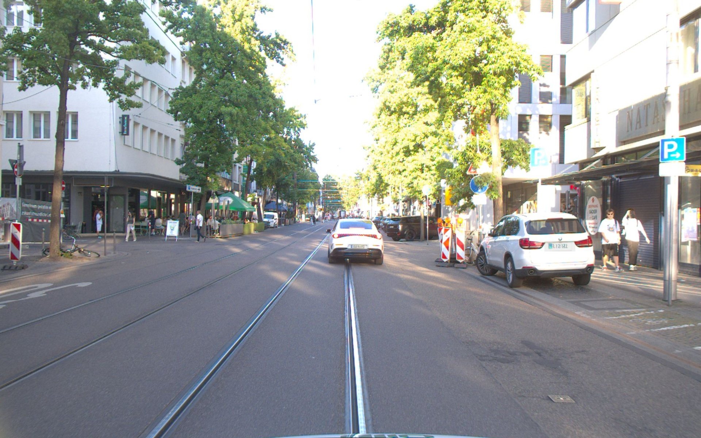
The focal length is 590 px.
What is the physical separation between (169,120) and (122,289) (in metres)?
36.2

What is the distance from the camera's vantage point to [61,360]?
20.6 ft

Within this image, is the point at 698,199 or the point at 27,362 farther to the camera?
the point at 698,199

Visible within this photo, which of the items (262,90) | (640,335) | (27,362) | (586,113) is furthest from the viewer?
(262,90)

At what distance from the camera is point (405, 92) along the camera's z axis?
38451mm

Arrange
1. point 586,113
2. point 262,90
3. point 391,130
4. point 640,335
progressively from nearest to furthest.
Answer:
1. point 640,335
2. point 586,113
3. point 262,90
4. point 391,130

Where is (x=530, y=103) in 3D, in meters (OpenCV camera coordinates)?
(10.54, -6.46, 35.63)

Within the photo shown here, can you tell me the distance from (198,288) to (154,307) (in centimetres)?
267

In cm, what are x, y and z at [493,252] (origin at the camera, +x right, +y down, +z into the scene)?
(377, 97, 1628)

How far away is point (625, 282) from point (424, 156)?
27314 mm

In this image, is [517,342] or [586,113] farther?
[586,113]

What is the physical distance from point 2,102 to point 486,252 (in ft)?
65.7

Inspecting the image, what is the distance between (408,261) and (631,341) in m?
13.5

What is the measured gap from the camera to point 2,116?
23838 millimetres

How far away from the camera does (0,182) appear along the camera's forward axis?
2378 cm

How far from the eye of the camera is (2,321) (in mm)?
8435

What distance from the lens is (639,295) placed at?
12.0 m

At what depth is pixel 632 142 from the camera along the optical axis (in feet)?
61.2

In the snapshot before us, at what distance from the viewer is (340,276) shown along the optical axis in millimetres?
15392

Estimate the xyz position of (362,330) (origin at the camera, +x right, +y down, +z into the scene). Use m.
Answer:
(0.08, 1.50, 8.07)

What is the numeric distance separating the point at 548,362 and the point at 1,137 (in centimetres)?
2433

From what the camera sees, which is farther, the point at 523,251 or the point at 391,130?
the point at 391,130

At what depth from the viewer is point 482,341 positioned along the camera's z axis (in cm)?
744
